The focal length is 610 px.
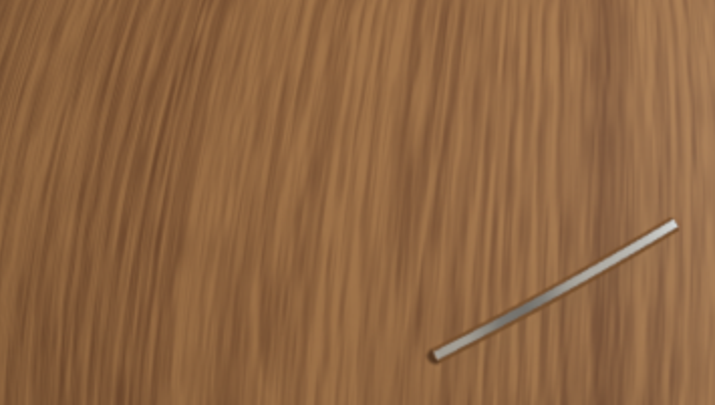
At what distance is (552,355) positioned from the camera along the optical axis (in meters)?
0.164

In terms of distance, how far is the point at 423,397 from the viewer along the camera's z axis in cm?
17.2

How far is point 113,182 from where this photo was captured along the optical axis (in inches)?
8.60

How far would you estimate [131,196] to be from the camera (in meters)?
0.215

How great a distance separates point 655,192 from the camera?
0.538 feet

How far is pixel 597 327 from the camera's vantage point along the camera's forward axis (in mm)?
161

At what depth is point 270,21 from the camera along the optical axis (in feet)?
0.702

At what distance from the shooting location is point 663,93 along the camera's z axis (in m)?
0.169
